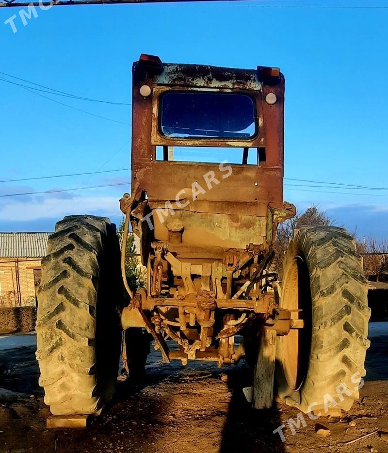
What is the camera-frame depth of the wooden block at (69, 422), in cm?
328.3
